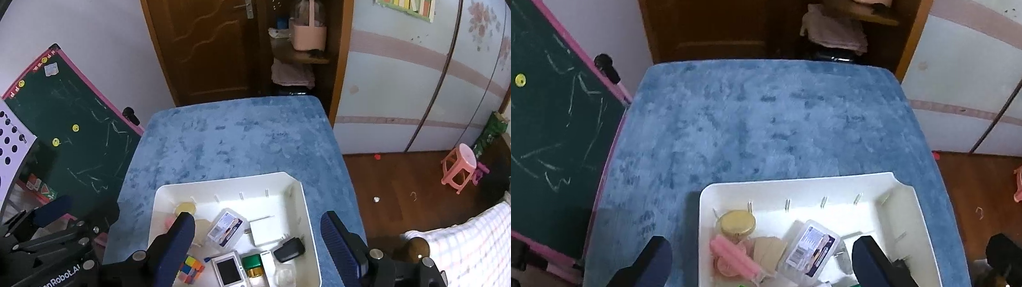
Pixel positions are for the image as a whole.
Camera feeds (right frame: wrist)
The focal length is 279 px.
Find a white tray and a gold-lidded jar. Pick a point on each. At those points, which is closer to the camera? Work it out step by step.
White tray: at (917, 212), depth ≈ 35.2 cm
Gold-lidded jar: at (737, 223), depth ≈ 40.6 cm
Comparison: 35.2 < 40.6
Closer: white tray
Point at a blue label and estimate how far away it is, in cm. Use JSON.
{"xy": [811, 246], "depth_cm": 37.4}
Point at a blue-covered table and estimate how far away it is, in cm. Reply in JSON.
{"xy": [759, 126], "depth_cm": 54.1}
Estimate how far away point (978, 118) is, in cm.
110.3
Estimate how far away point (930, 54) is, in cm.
85.1
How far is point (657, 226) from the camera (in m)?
0.422
